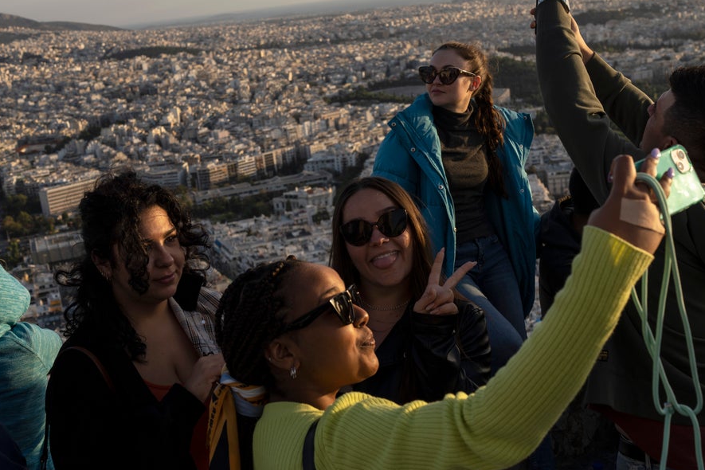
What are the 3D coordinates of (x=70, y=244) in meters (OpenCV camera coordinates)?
(-6.39, 0.21, 19.04)

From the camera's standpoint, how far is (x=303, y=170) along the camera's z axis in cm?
3003

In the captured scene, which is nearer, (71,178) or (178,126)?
(71,178)

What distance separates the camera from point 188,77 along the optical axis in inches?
2263

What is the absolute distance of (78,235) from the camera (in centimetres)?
2032

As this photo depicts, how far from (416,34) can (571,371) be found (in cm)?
6936

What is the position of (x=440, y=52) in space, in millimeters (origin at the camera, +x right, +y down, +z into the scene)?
(232, -481, 2230)

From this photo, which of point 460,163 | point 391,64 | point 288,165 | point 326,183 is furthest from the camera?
point 391,64

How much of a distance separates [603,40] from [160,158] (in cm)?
2400

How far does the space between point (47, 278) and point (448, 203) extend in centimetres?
1590

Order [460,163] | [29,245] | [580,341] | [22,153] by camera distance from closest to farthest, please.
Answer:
[580,341], [460,163], [29,245], [22,153]

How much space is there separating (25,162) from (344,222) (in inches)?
1443

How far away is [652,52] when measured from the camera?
36727mm

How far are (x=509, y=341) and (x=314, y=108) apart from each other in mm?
40672

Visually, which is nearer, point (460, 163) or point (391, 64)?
point (460, 163)

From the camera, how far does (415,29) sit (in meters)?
72.1

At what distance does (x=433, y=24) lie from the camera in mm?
75142

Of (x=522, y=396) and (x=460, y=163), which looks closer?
(x=522, y=396)

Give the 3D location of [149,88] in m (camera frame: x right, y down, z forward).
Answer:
(-13.32, -9.63, 55.10)

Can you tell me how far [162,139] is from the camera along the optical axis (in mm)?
38553

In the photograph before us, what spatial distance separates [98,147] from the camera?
37.3 metres

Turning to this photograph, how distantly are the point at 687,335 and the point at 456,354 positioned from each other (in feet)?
1.90

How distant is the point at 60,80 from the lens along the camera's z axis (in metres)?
59.9
